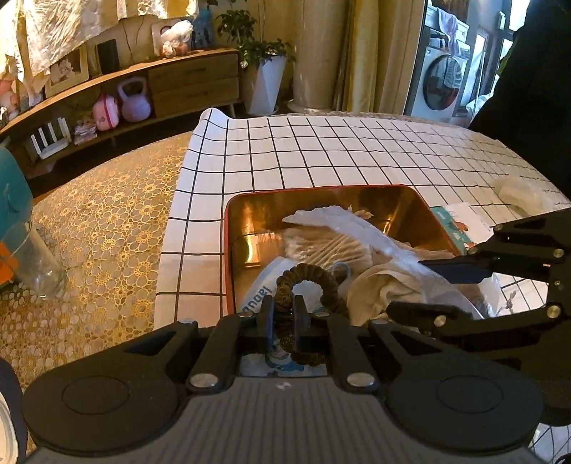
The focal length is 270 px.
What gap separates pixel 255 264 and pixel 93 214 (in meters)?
0.246

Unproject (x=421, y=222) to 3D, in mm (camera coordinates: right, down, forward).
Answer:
(135, -16, 238)

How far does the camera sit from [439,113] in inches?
66.81

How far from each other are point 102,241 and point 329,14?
165.4 centimetres

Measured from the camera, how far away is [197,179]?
337mm

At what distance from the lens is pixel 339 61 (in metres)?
1.390

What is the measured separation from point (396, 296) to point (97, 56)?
185.6 centimetres

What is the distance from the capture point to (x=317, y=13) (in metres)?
1.151

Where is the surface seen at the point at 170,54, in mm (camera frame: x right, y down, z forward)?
(-637, -1031, 1143)

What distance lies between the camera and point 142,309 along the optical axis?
0.710 ft

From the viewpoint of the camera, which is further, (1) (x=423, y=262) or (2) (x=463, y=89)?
(2) (x=463, y=89)

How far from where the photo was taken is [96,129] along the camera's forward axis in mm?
1153

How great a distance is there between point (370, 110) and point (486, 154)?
1242 mm

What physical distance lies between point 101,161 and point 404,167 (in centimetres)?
160.7

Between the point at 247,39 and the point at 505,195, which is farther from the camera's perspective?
the point at 247,39

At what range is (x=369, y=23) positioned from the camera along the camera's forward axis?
1.109 metres

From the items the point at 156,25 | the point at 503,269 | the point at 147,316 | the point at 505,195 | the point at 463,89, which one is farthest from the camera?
the point at 463,89

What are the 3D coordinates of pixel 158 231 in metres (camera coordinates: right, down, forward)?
(-0.143, -0.008, 0.282)

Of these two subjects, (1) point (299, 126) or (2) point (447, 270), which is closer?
(2) point (447, 270)

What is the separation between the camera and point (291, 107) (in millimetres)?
1724

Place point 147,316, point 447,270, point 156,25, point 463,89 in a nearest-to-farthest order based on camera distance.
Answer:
point 447,270, point 147,316, point 156,25, point 463,89

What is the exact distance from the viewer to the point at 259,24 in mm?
1275

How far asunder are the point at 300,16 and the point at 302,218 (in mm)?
1668
